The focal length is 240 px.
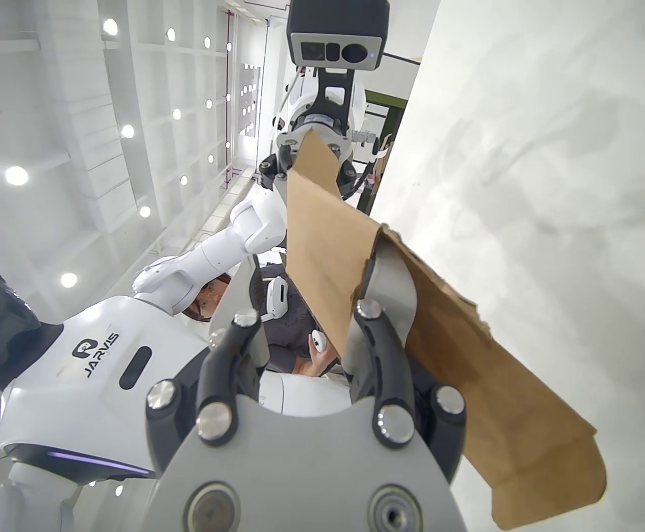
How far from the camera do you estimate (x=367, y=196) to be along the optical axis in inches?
51.10

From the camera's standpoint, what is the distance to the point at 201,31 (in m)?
4.882

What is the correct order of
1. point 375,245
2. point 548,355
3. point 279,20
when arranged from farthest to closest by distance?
point 279,20, point 548,355, point 375,245

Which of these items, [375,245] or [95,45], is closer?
[375,245]

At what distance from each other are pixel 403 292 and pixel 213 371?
68 mm

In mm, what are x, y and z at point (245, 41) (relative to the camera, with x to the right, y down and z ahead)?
(-1876, -5473, 5924)

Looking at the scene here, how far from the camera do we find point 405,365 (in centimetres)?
7.0

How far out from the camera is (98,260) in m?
3.891

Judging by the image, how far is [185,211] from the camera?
5601 mm

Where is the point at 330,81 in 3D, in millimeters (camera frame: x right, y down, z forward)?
(12, -165, 226)

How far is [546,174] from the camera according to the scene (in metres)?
0.210

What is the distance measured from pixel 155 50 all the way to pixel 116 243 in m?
3.502

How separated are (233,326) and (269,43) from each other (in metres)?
7.989

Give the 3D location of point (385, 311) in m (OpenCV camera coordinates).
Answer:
(0.024, 0.021, 0.085)

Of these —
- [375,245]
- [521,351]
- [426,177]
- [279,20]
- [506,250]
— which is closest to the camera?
[375,245]

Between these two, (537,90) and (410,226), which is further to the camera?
(410,226)

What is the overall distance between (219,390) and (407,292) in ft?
0.225

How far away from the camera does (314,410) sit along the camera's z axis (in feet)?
1.478

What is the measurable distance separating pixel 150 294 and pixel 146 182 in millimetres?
5071

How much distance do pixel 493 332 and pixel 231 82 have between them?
795.1cm

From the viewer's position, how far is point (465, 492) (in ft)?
0.780

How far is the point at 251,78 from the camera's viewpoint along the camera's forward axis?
6337mm
